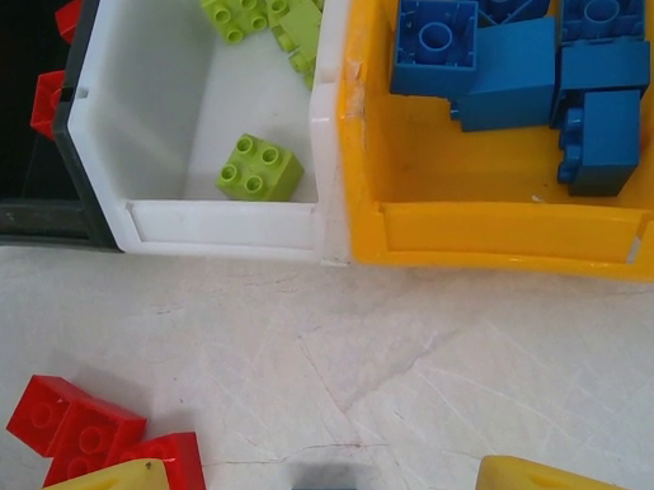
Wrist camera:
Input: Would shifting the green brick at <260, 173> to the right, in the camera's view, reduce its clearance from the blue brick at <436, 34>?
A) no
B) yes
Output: B
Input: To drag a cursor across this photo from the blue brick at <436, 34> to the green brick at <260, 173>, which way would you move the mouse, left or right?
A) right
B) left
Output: B
